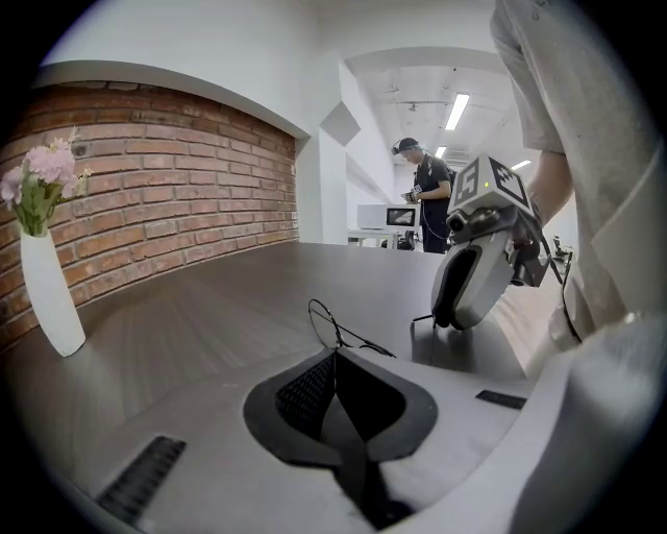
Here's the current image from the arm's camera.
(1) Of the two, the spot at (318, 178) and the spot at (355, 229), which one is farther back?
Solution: The spot at (355, 229).
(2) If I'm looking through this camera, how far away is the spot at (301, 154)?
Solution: Around 89.5 cm.
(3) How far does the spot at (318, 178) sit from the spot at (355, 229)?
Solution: Around 79.1 cm.
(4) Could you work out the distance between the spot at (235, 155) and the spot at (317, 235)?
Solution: Around 66.4 cm.
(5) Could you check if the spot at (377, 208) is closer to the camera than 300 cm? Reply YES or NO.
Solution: YES.
